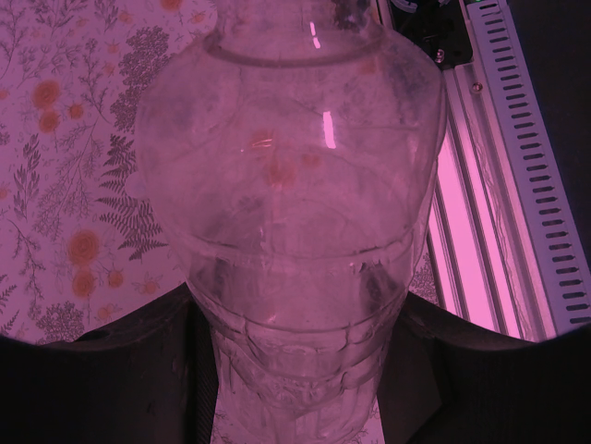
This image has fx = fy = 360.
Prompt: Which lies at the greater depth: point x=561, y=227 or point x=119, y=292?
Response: point x=119, y=292

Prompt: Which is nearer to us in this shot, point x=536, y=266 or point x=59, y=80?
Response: point x=536, y=266

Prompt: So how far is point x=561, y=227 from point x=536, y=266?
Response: approximately 4.5 cm

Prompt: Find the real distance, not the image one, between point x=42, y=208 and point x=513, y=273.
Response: approximately 51.7 cm

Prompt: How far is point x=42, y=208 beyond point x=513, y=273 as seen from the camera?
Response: approximately 9.7 cm

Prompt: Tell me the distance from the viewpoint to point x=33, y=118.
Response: approximately 45.8 cm

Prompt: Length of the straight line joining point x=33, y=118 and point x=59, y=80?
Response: approximately 6.0 cm

